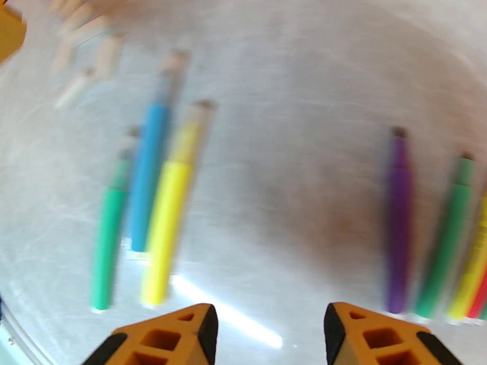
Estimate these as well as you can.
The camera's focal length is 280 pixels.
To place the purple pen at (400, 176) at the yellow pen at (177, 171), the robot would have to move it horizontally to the left in the image.
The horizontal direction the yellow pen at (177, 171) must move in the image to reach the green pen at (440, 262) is right.
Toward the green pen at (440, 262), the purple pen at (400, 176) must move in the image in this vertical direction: down.
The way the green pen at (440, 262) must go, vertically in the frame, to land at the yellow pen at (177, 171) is up.
